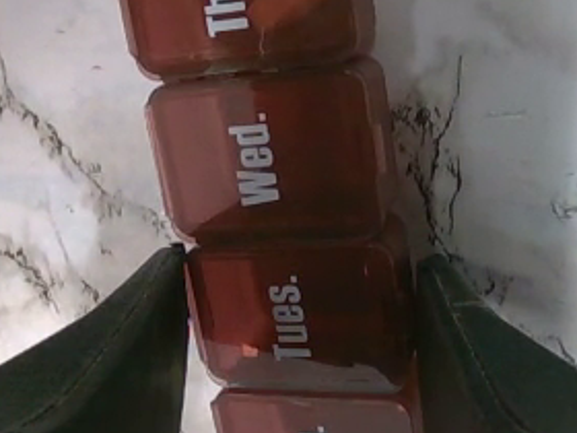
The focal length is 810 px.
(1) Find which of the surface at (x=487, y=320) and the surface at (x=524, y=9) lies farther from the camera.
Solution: The surface at (x=524, y=9) is more distant.
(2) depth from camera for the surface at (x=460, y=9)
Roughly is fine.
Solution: It's roughly 13 cm from the lens.
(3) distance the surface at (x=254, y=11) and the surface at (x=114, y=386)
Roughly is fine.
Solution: Somewhere around 6 cm.
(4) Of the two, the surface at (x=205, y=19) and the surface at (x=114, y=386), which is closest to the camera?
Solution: That's the surface at (x=114, y=386).
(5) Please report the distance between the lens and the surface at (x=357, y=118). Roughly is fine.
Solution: Approximately 12 cm.
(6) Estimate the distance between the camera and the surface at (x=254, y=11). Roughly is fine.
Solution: Approximately 12 cm.
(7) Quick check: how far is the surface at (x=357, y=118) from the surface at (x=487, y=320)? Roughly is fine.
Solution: Looks like 4 cm.
